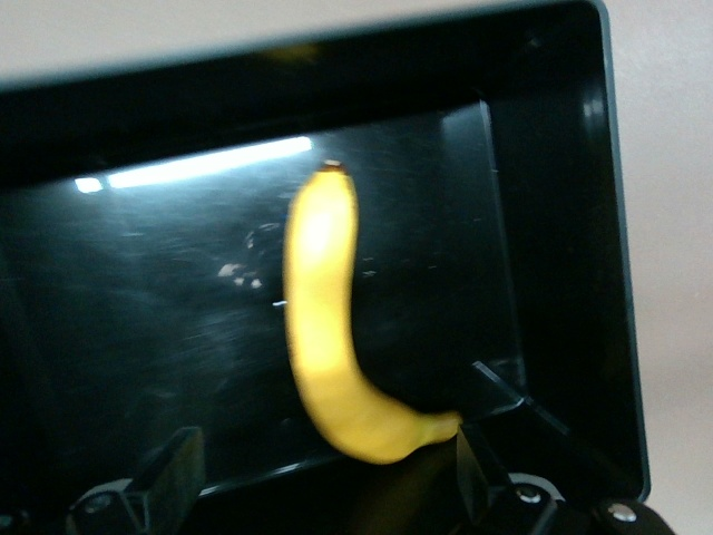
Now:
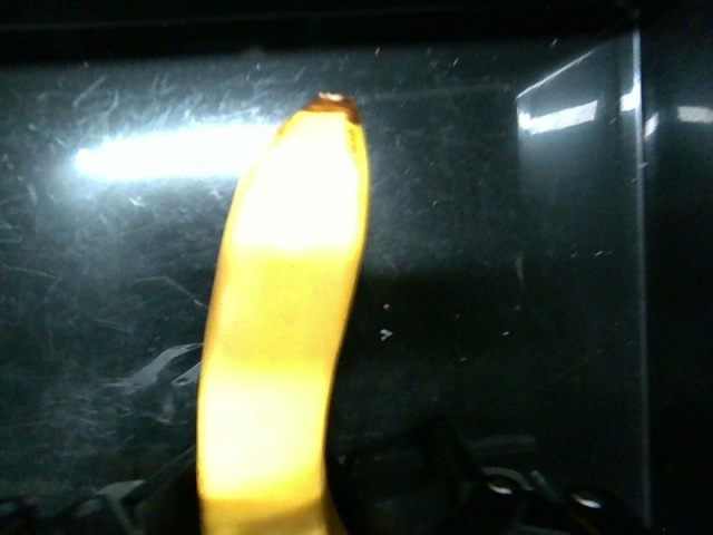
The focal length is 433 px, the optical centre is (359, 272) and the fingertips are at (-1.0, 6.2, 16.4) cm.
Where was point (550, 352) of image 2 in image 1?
[458, 274]
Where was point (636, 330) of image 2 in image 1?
[501, 259]
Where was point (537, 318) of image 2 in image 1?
[448, 256]
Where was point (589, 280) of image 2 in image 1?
[473, 234]
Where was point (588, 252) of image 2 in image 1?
[471, 219]
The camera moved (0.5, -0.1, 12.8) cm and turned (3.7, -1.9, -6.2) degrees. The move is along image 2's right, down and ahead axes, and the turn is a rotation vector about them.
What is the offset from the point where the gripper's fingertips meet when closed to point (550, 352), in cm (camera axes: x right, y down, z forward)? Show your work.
In image 1: (458, 274)
Lens distortion: small
With the camera's turn undone = (458, 274) rotated by (-3.7, 1.9, 6.2) degrees = (471, 314)
Shift in x = 471 − 550 = -79 px
Pixels from centre = 471 − 359 = 112 px
Depth = (focal length × move right − pixels from centre × move ahead) ÷ shift = (433 × 0.5 − 112 × 12.8) ÷ (-79) = (216.5 − 1433.6) ÷ (-79) = -1217.1 ÷ (-79) = 15.4 cm
Right of the camera = (x − centre x) × depth ÷ focal length = (550 − 359) × 15.4 ÷ 433 = 6.8 cm
Down from the camera = (y − centre y) × depth ÷ focal length = (352 − 272) × 15.4 ÷ 433 = 2.8 cm
From the fingertips = (right, down, depth) − fingertips = (6.8, 2.8, 15.4) − (-1.0, 6.2, 16.4) = (7.8, -3.4, -1.0) cm
Is that point where the fingertips would close? no
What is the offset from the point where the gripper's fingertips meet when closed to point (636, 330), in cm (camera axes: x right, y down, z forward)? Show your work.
In image 1: (501, 259)
Lens distortion: small
With the camera's turn undone = (501, 259) rotated by (-3.7, 1.9, 6.2) degrees = (516, 303)
Shift in x = 516 − 636 = -120 px
Pixels from centre = 516 − 359 = 157 px
Depth = (focal length × move right − pixels from centre × move ahead) ÷ shift = (433 × 0.5 − 157 × 12.8) ÷ (-120) = (216.5 − 2009.6) ÷ (-120) = -1793.1 ÷ (-120) = 14.9 cm
Right of the camera = (x − centre x) × depth ÷ focal length = (636 − 359) × 14.9 ÷ 433 = 9.5 cm
Down from the camera = (y − centre y) × depth ÷ focal length = (330 − 272) × 14.9 ÷ 433 = 2.0 cm
From the fingertips = (right, down, depth) − fingertips = (9.5, 2.0, 14.9) − (-1.0, 6.2, 16.4) = (10.5, -4.2, -1.5) cm
Is that point where the fingertips would close? no
